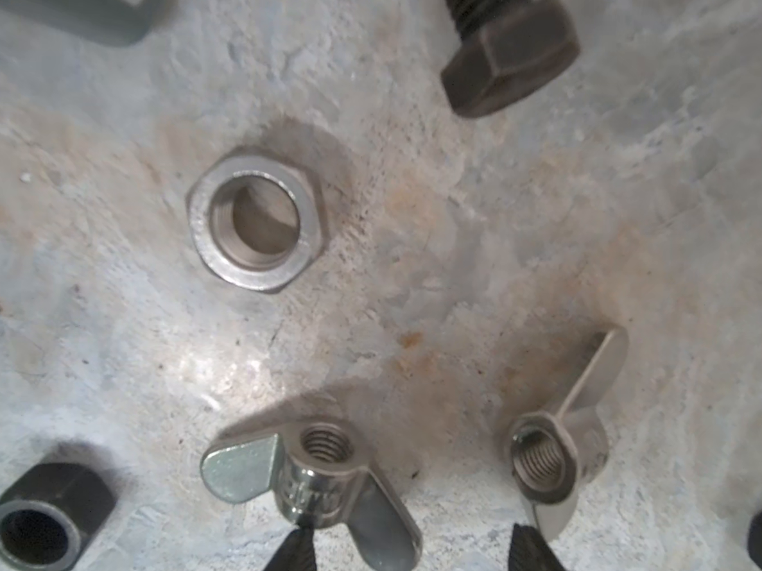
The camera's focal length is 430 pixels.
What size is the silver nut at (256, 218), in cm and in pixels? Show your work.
Physical span ≈ 2.5 cm
Opposite edges: (208, 267), (304, 171)
Apparent span = √((304 - 208)² + (267 - 171)²) = 136 px
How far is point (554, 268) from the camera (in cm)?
10.0
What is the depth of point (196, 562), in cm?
11.7
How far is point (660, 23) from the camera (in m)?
0.087
